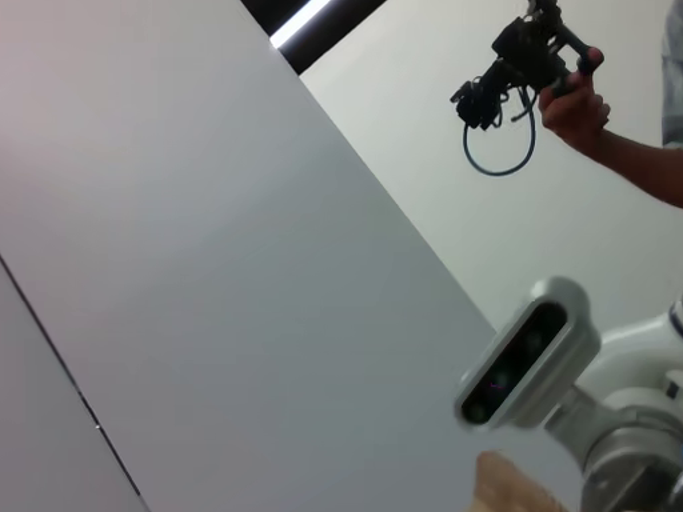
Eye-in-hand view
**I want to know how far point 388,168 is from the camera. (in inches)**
About 97.6 inches.

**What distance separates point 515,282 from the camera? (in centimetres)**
About 221.8 centimetres.

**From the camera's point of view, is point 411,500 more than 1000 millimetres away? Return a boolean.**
False

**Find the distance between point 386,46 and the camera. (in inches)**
About 104.7 inches.

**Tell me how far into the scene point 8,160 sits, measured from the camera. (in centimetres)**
About 96.4 centimetres.

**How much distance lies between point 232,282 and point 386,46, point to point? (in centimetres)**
About 193.2 centimetres.

